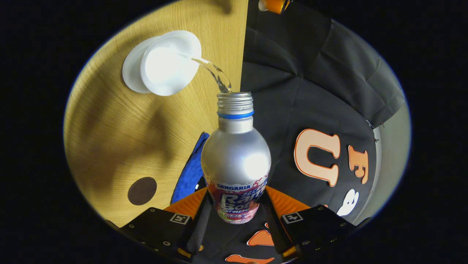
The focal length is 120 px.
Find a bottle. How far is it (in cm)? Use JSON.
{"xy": [236, 157], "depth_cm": 7.2}
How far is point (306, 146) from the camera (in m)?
0.454
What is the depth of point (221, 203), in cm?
9.0
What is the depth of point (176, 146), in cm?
25.5
